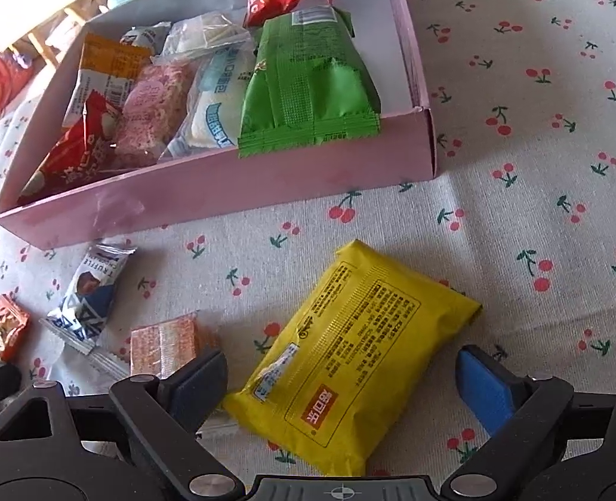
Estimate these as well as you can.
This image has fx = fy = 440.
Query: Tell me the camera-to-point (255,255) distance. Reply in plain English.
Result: Estimated at 20.3 cm.
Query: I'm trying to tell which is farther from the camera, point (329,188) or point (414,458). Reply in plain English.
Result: I'd go with point (329,188).
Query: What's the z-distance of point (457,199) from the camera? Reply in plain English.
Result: Somewhere near 18.1 cm.
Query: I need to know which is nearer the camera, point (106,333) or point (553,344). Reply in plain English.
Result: Point (553,344) is closer.
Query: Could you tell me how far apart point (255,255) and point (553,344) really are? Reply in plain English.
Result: Best guess: 13.2 cm.
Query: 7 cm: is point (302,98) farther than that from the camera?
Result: yes
